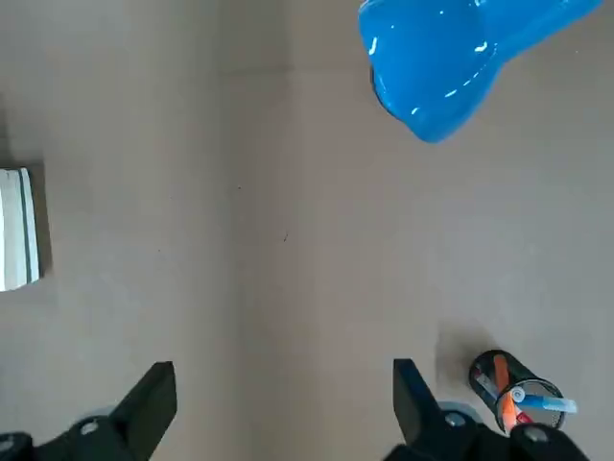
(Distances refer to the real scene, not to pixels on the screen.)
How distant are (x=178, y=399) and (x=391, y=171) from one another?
1.581 feet

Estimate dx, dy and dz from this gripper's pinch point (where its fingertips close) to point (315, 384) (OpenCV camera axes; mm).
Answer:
(19, 182, 421)

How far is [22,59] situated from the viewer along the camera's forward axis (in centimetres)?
53.2

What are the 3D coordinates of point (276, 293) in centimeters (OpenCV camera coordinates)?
(-4.7, 9.2, 56.1)

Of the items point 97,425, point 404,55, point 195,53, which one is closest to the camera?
point 97,425

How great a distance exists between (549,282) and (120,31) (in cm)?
72.4

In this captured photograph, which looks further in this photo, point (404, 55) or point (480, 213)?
point (480, 213)

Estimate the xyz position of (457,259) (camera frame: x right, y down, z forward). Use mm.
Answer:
(221, 41, 549)

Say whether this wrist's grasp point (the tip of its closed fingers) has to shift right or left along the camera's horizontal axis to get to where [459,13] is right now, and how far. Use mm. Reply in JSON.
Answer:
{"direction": "right", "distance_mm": 97}

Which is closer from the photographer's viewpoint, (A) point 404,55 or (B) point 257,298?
(A) point 404,55

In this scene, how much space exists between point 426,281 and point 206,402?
391mm

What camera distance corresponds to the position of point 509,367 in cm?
53.1

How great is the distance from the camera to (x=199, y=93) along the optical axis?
20.89 inches

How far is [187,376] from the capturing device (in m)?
0.580

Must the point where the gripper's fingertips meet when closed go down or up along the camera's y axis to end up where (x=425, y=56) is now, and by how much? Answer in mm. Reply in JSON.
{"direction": "up", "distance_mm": 162}

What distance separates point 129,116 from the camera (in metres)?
0.537

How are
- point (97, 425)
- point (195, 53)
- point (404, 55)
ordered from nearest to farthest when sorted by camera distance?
point (97, 425) → point (404, 55) → point (195, 53)

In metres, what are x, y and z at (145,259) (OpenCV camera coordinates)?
(-0.246, 0.042, 0.560)

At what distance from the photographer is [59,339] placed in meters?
0.578

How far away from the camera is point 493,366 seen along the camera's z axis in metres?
0.544

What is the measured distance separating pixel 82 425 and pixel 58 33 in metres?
0.621

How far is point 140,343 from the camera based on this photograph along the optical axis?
22.66 inches

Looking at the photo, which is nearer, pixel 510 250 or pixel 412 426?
pixel 412 426

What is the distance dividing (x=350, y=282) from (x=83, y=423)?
0.476 metres

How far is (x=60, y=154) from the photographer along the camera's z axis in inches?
21.46

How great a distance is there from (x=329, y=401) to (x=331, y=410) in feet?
0.049

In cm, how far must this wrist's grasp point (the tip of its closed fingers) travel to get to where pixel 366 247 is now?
40.7
